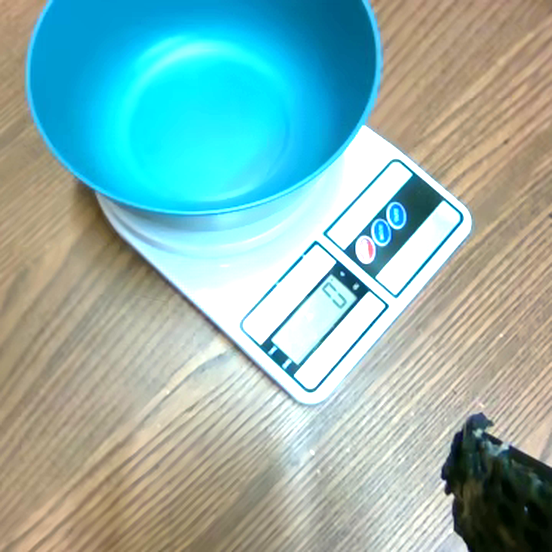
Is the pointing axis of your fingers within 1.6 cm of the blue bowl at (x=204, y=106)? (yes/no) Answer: No.
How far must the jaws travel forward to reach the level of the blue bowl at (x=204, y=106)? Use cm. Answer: Something like 24.1 cm.
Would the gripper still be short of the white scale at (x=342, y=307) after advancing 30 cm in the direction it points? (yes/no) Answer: No.
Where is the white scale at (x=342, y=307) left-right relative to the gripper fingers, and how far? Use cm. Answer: 6.9 cm to the right, approximately.
